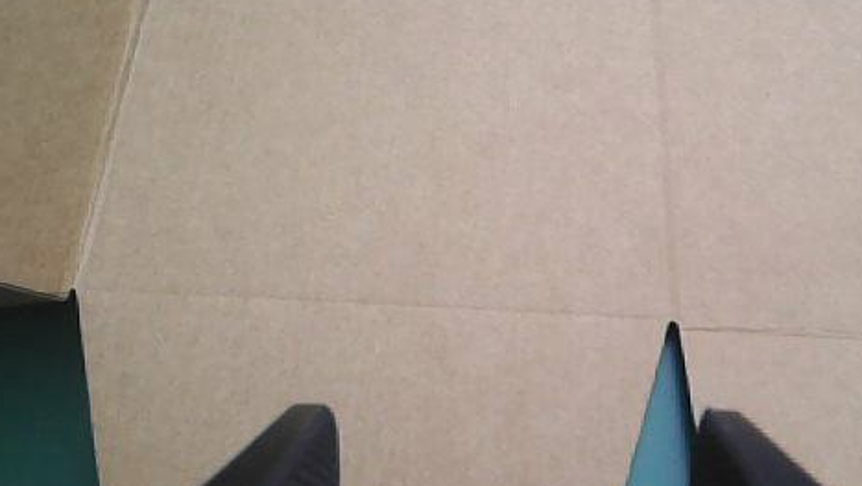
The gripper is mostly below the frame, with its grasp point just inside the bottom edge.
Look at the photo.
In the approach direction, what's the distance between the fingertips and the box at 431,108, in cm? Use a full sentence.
In the gripper's forward direction, the gap from the tips to the box at 431,108 measures 21.2 centimetres.
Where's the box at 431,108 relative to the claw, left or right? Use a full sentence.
The lateral correction needed for the box at 431,108 is to the left.
